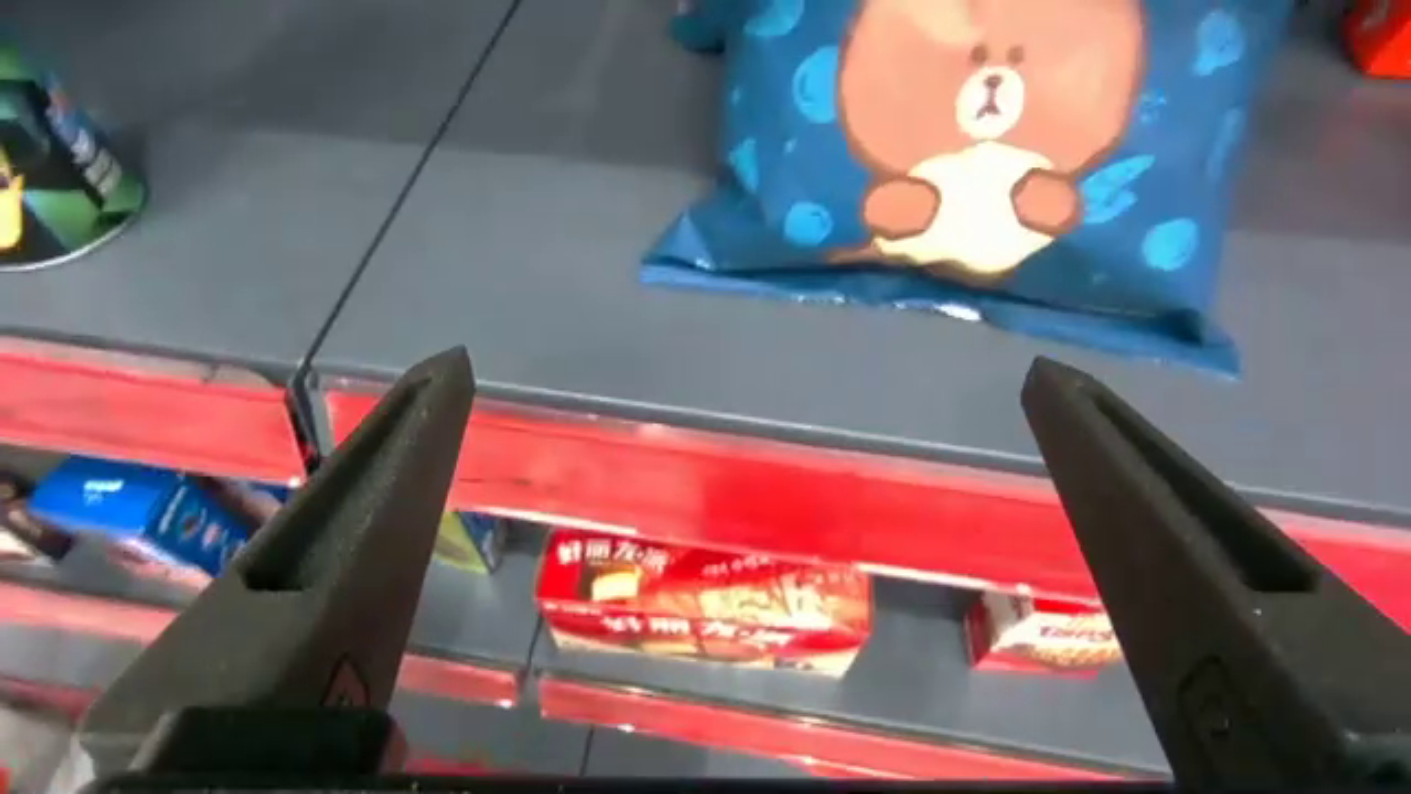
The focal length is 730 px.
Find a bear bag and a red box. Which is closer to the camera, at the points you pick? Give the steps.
Bear bag: pixel (995, 133), depth ~ 21.0 cm
Red box: pixel (706, 601), depth ~ 52.4 cm
Depths: 21.0 < 52.4
Closer to the camera: bear bag
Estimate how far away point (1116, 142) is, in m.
0.211
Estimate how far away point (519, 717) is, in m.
0.640
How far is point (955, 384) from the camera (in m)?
0.251
